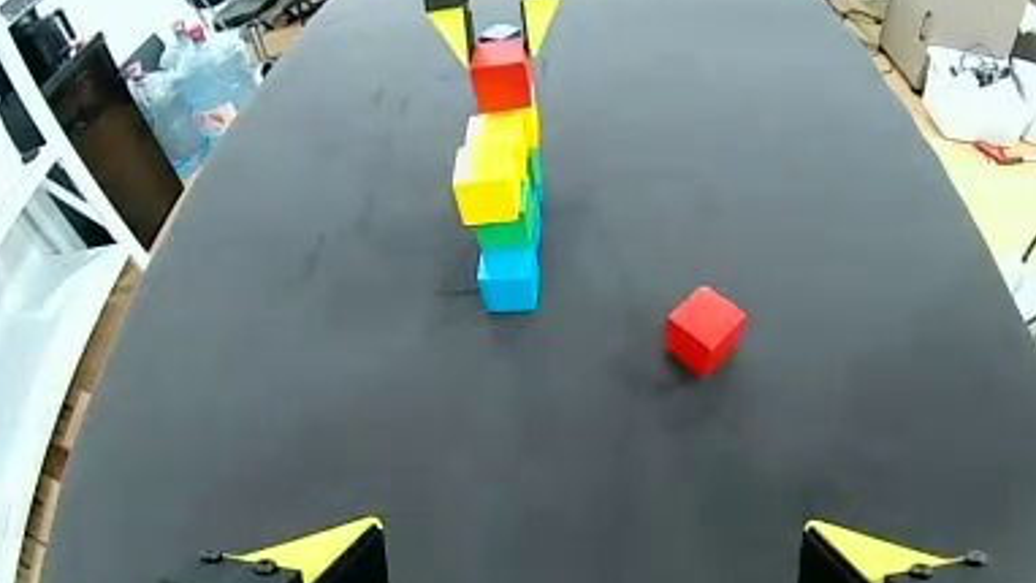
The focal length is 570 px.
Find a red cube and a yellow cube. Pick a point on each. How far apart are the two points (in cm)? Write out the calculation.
Red cube: at (706, 329), depth ≈ 29.1 cm
Yellow cube: at (489, 180), depth ≈ 27.8 cm
Gap in the image plane ≈ 13.4 cm
Depth gap = 29.1 − 27.8 = 1.3 cm
Straight-line distance = √(gap in the image plane² + depth gap²) = √(13.4² + 1.3²) = 13.5 cm
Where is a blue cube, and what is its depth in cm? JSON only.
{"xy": [505, 269], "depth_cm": 31.8}
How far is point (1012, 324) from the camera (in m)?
0.31
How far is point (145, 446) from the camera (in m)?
0.29
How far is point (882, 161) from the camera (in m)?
0.41
